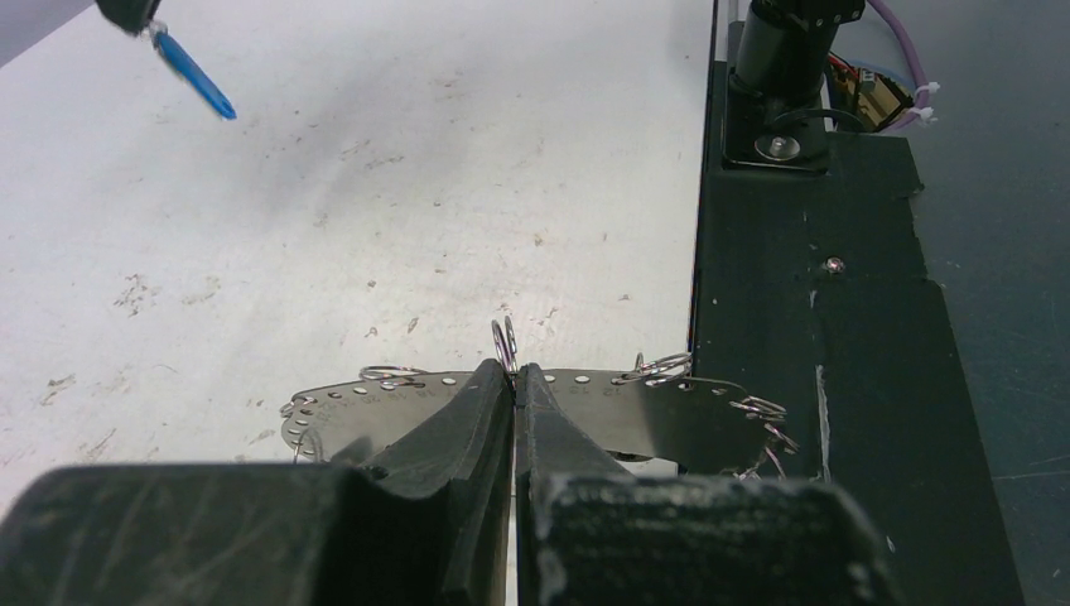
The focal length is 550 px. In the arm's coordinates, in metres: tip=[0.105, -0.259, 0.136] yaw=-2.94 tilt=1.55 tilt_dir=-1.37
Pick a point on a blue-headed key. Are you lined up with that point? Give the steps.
Blue-headed key: pixel (165, 47)
Where the gripper would land if it went straight down: (539, 518)
Offset right in the picture ≈ -0.165 m
Offset up in the picture ≈ 0.166 m
Picture right, in the arm's axes = (cos(yaw), sin(yaw)) = (cos(-2.94), sin(-2.94)) = (-0.980, -0.200)
Picture up, in the arm's axes = (-sin(yaw), cos(yaw)) = (0.200, -0.980)
Move = offset right * picture right + offset up * picture up = -0.165 * (-0.980, -0.200) + 0.166 * (0.200, -0.980) = (0.195, -0.130) m
Goal = tip + move = (0.105, -0.259) + (0.195, -0.130) = (0.300, -0.389) m
Length of the move = sqrt(0.195^2 + (-0.130)^2) = 0.234 m
Lined up (within 0.02 m)? 0.234 >= 0.02, so no
